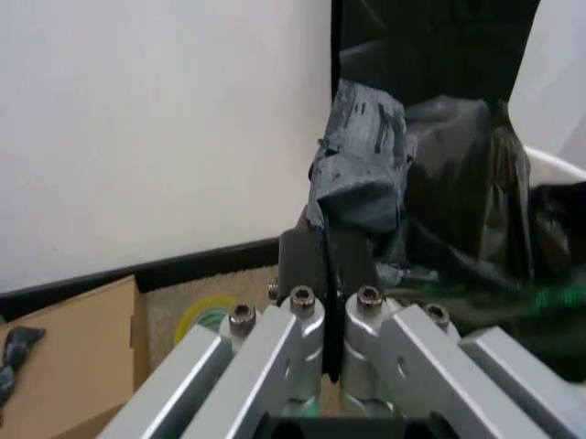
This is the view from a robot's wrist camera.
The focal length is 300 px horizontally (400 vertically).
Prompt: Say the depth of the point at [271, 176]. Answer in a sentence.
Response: In camera coordinates, the point at [271, 176] has a depth of 0.527 m.

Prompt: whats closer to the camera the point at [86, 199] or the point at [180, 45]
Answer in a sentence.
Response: Of the point at [86, 199] and the point at [180, 45], the lower depth value goes to the point at [180, 45].

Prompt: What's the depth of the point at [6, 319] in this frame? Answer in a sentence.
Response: Measured from the camera, the point at [6, 319] is 0.536 m away.

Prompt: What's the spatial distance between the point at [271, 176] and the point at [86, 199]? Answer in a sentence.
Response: The actual distance between the point at [271, 176] and the point at [86, 199] is close to 0.306 m.

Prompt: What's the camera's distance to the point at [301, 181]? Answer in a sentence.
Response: The distance from the camera to the point at [301, 181] comes out to 0.544 m.

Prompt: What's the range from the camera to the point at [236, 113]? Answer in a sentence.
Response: Seen from the camera, the point at [236, 113] lies at a depth of 0.464 m.

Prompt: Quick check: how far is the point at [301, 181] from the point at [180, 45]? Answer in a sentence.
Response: The distance of the point at [301, 181] from the point at [180, 45] is about 0.254 m.

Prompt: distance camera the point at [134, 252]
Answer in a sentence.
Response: The range from the camera to the point at [134, 252] is 0.544 m.

